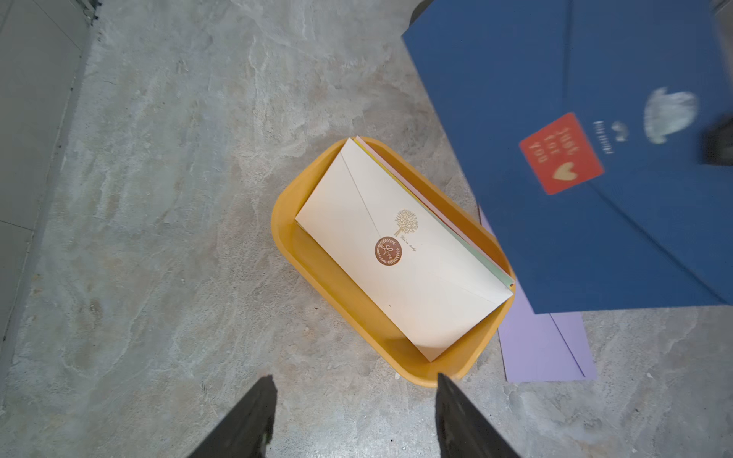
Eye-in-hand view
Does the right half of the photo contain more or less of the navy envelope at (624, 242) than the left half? More
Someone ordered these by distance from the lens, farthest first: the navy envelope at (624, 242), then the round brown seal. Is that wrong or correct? Wrong
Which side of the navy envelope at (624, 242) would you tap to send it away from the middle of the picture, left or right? Left
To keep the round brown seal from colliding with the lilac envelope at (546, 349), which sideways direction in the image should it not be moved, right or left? Right
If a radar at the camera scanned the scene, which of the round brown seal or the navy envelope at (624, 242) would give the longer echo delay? The round brown seal
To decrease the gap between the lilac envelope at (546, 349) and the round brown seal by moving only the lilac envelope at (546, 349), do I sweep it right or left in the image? Left
